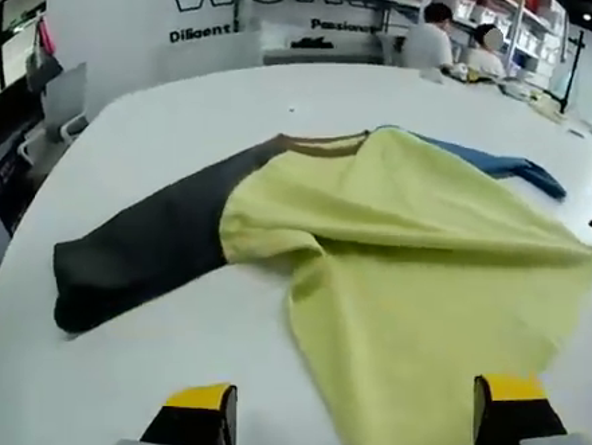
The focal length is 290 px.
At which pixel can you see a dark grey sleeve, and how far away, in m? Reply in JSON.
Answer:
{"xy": [148, 249], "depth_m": 0.213}

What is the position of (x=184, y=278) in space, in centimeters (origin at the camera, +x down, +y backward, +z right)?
(3.9, -19.8, -8.4)

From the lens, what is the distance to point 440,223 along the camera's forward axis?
0.768 ft

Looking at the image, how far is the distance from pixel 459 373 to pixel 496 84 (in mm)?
1488

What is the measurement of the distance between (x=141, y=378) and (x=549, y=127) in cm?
126.3

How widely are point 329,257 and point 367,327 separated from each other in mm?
61

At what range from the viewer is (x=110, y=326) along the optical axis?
0.167m

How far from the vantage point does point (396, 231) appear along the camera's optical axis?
20.5 cm

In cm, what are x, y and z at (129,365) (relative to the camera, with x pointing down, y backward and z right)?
(8.6, -14.6, -11.3)

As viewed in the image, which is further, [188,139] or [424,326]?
[188,139]

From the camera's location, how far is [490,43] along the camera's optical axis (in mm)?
1648

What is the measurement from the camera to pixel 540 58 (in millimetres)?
2446

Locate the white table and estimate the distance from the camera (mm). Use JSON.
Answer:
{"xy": [161, 121], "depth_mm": 491}

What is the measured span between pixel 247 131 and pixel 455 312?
0.366m

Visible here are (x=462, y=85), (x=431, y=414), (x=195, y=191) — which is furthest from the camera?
(x=462, y=85)

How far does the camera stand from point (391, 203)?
252 mm

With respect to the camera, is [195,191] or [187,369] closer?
[187,369]

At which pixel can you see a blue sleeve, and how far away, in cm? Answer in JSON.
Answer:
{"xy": [510, 164], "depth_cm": 32.4}

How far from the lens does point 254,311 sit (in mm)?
178

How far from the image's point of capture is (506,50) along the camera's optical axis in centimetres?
223.7
